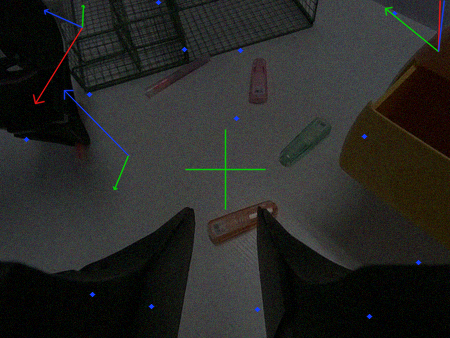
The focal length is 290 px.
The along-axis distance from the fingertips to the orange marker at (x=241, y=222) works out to 0.096 m.
